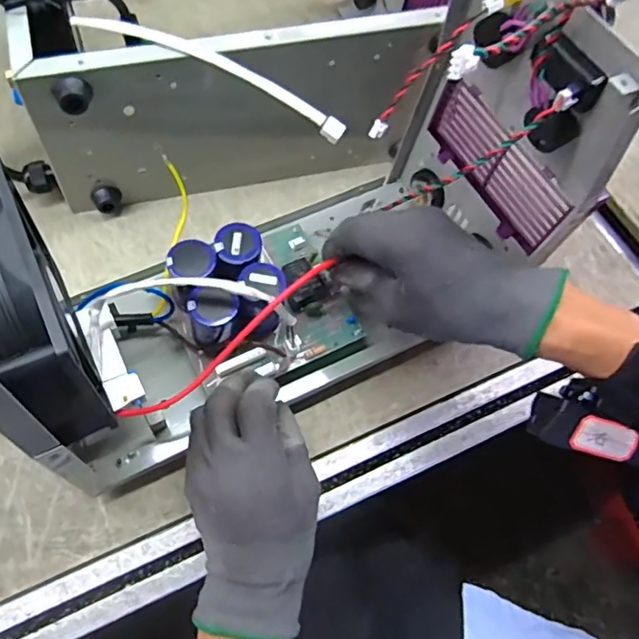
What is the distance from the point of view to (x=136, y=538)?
37.2 cm

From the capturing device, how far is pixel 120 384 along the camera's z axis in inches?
13.60

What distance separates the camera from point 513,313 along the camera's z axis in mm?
337

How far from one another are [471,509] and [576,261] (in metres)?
0.855

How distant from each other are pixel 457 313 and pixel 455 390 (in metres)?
0.133

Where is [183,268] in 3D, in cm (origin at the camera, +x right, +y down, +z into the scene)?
(-9.8, -3.5, 37.0)

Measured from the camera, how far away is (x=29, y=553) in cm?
35.5

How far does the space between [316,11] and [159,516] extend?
21.93 inches

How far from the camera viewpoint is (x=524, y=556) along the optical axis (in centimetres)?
120.3

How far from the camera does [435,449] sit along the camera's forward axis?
0.434 metres

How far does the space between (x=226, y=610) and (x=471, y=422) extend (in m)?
0.238

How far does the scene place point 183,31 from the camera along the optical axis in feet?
1.914

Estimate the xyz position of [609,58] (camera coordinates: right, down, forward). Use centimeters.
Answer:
(13.7, -12.6, 28.7)

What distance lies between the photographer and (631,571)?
111.6 centimetres

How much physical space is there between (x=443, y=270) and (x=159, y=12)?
470 millimetres

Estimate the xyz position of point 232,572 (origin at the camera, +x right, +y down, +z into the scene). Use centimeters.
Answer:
(-5.7, 15.7, 33.1)

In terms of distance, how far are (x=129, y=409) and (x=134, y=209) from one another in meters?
0.214

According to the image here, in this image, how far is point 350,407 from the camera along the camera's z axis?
1.424 feet
